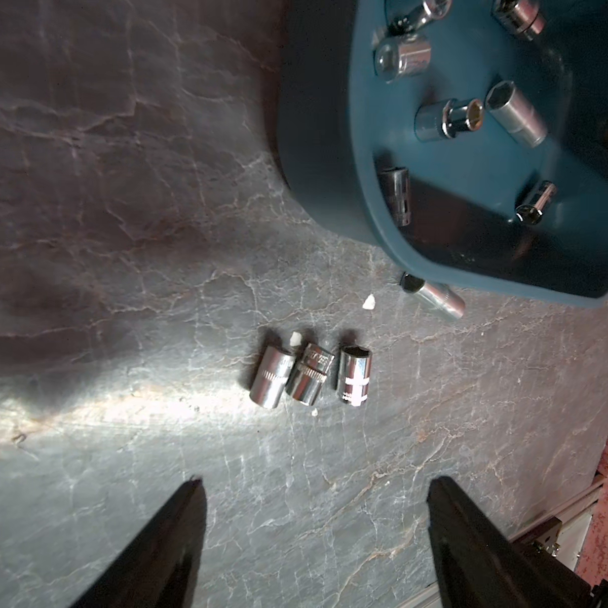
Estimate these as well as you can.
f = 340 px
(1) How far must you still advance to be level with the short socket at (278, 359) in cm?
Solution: Around 6 cm to go.
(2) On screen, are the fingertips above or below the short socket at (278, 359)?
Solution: In the image, the fingertips are below the short socket at (278, 359).
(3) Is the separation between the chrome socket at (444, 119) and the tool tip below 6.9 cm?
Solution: No.
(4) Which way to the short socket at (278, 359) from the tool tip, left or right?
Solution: Left for the short socket at (278, 359).
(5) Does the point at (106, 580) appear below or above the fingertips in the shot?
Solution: In the shot, the point at (106, 580) is below the fingertips.
